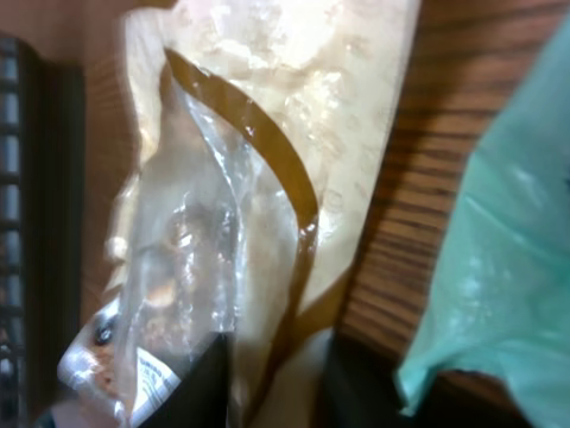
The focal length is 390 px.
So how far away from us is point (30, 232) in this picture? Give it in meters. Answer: Around 0.307 m.
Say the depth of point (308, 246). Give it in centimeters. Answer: Around 9.5 cm.
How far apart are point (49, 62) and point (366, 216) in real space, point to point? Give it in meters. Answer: Around 0.339 m.
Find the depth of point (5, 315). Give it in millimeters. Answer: Around 308 mm.
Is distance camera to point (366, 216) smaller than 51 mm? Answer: No.
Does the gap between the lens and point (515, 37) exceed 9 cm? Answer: No.
